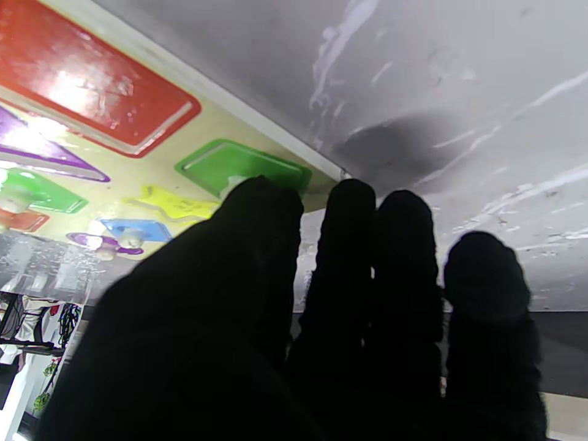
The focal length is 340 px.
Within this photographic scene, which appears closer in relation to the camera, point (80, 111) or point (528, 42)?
point (528, 42)

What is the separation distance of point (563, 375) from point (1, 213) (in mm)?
476

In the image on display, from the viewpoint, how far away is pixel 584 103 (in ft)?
0.271

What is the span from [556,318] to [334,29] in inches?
15.39

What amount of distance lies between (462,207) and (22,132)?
168 millimetres

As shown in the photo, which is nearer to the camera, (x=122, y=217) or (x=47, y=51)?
(x=47, y=51)

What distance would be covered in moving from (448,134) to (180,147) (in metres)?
0.085

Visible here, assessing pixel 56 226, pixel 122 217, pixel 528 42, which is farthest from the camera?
pixel 56 226

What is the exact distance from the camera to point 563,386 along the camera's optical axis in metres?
0.318

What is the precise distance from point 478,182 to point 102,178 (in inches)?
5.86

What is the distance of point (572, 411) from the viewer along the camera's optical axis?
30.9 cm

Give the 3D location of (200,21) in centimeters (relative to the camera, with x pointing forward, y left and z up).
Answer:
(7.2, 2.0, 4.4)

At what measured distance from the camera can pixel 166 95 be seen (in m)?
0.089

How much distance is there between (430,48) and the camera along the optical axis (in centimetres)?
7.3

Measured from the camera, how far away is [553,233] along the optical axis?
6.22 inches

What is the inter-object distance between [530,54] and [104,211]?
185 millimetres

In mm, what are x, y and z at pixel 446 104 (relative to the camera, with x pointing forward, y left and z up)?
(88, -40, 31)

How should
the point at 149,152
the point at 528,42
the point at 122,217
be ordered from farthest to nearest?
the point at 122,217 > the point at 149,152 > the point at 528,42

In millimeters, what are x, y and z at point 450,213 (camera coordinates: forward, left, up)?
(148, -69, 3)

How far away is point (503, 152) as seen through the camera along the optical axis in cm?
10.4

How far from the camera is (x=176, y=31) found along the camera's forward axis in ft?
0.245

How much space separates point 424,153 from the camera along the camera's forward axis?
10.9cm

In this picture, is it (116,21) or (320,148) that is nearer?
(116,21)
